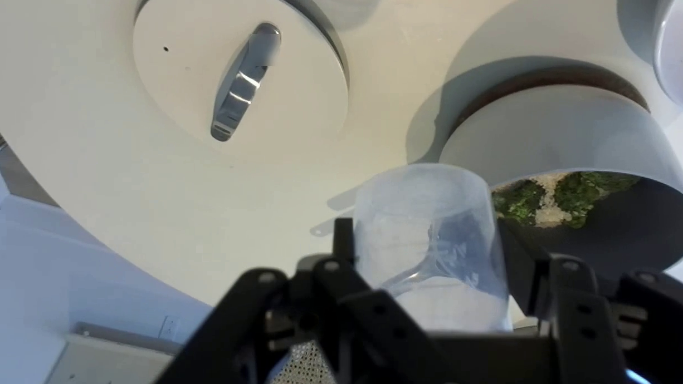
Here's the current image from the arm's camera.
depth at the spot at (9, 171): 200 centimetres.
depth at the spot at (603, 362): 8 centimetres.
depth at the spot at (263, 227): 62 centimetres.
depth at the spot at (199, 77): 38 centimetres.
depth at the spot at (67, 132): 50 centimetres.
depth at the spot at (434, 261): 16 centimetres.
